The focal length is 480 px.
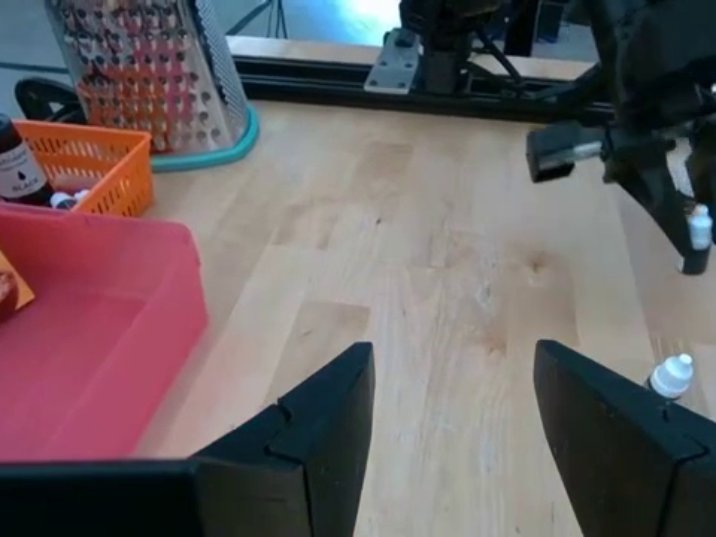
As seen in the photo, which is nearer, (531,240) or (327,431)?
(327,431)

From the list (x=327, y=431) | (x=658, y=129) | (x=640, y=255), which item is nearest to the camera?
(x=327, y=431)

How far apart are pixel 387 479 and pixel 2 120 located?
1.220 ft

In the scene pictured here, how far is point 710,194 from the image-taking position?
0.898 feet

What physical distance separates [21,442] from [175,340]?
9.4 cm

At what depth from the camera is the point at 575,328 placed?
1.005 ft

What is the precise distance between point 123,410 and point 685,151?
1.664 ft

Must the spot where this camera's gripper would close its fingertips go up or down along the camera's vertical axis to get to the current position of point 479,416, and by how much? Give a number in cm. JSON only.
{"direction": "down", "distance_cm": 6.4}

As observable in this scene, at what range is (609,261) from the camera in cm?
34.7

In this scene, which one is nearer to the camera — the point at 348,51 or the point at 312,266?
the point at 312,266

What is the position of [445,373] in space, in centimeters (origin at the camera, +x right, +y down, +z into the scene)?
(5.3, 6.4, 29.0)

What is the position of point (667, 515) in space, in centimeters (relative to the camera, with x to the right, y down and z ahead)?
(3.9, 3.1, 5.6)

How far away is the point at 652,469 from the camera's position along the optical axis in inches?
2.33

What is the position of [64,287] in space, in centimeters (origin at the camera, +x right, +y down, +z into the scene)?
(-20.3, 1.3, 35.6)

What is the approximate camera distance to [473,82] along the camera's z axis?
1.734ft

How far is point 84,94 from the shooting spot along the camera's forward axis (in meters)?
0.443

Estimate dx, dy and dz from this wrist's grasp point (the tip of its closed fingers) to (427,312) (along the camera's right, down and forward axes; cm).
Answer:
(2.6, 1.0, 21.7)

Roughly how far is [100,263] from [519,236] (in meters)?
0.300

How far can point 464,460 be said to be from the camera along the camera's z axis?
25.1 cm

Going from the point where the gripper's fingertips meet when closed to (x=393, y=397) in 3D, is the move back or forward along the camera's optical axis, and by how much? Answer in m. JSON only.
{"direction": "forward", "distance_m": 0.173}

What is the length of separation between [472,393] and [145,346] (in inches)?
7.08

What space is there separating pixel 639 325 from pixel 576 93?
275 millimetres

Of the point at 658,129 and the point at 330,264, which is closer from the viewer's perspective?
the point at 658,129

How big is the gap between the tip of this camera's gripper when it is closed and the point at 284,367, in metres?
0.208

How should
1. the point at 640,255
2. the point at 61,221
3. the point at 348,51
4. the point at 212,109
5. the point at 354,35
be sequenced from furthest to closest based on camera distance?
1. the point at 354,35
2. the point at 348,51
3. the point at 212,109
4. the point at 640,255
5. the point at 61,221

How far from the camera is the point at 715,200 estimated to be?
0.271m

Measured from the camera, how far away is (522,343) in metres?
0.301
